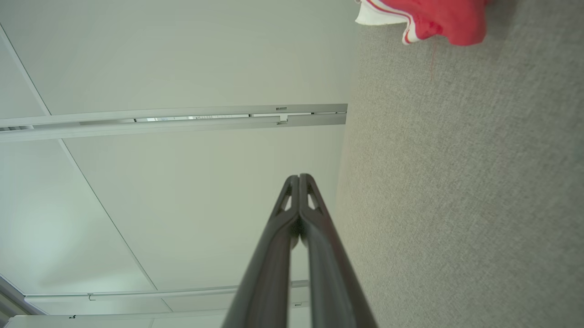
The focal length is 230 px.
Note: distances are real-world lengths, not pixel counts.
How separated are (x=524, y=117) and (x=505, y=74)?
27mm

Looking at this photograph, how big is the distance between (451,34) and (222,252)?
1.140m

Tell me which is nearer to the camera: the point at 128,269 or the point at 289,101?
the point at 289,101

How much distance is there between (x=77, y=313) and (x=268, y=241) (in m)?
1.884

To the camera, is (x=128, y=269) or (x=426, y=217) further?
(x=128, y=269)

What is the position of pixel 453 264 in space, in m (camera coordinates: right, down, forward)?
(0.121, 0.077, 0.169)

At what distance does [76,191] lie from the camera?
0.809 meters

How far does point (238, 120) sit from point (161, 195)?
0.443m

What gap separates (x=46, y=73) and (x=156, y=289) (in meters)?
1.086

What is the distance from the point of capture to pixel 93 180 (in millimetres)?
797

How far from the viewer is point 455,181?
0.164m

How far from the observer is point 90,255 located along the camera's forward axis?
0.986m

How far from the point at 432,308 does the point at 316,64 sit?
2.127 ft

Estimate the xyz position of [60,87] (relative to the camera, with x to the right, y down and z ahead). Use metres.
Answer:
(-0.690, -0.224, 0.631)

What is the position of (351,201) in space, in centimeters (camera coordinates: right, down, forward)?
(9.9, 6.6, 38.6)

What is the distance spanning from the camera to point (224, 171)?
2.723 feet

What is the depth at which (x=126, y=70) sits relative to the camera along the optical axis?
2.059 ft

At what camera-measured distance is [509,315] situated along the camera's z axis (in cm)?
12.9

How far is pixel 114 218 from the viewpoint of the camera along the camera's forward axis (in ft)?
2.935

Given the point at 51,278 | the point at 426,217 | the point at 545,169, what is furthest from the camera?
the point at 51,278

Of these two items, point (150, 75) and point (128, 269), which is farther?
point (128, 269)

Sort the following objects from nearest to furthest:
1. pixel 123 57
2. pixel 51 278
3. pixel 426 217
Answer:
1. pixel 426 217
2. pixel 123 57
3. pixel 51 278

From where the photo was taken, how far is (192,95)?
682 millimetres
